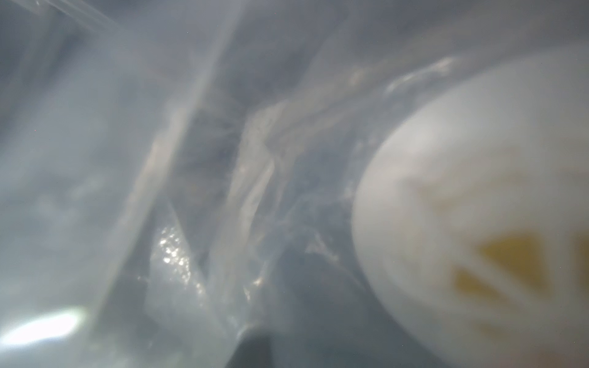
Q1. Depth to point (252, 350), please.
A1. 6.8 cm

